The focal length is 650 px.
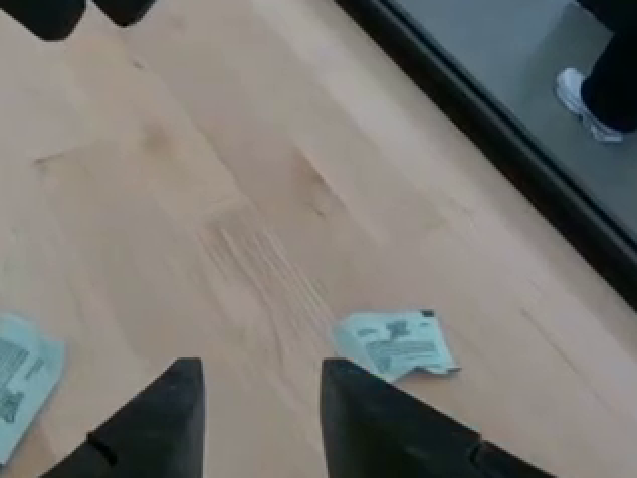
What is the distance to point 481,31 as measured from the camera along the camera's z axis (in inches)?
94.03

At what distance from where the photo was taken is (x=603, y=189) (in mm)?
2024

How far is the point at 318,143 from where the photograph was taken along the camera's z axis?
38.0 cm

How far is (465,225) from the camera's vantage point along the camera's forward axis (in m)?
0.377

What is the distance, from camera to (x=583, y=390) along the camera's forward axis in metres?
0.333

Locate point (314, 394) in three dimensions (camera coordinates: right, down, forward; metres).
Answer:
(-0.003, 0.067, 0.280)

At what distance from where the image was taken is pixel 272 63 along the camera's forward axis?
0.413 metres

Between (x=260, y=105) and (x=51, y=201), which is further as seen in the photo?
(x=260, y=105)

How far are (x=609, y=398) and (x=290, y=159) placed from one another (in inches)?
7.71

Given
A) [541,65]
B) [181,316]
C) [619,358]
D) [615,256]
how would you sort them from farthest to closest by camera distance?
[541,65] > [615,256] > [619,358] > [181,316]

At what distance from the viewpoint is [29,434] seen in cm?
22.5

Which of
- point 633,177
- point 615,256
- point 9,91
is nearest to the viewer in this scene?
point 9,91

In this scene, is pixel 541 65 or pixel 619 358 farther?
pixel 541 65

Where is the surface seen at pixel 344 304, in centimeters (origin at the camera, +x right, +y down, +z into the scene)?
(1.1, 3.1, 31.6)

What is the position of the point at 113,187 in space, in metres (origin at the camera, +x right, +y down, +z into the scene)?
(-0.101, -0.025, 0.310)

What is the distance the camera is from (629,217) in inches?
77.94

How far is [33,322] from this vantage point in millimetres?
252

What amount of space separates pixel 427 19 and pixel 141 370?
2259mm

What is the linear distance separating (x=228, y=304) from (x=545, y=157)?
0.721 ft

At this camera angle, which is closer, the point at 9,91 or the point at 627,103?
the point at 9,91

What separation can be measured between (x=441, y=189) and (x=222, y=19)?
177 mm

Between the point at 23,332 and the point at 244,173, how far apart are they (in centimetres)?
14.6
